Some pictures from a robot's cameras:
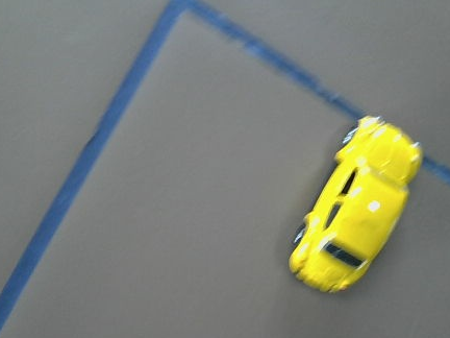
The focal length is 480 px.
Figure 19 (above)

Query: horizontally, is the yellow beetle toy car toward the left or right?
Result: right
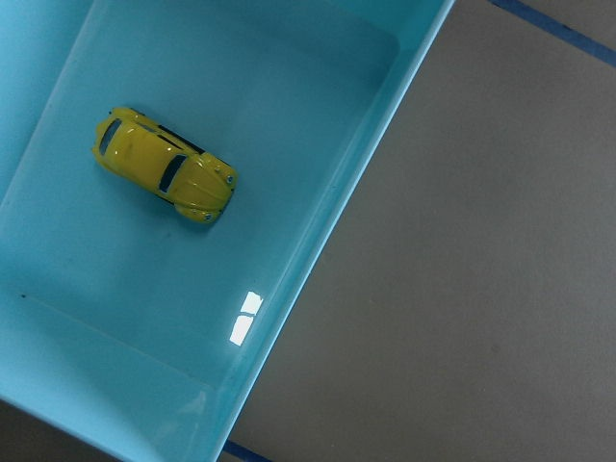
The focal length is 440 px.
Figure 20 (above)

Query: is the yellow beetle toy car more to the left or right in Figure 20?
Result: left
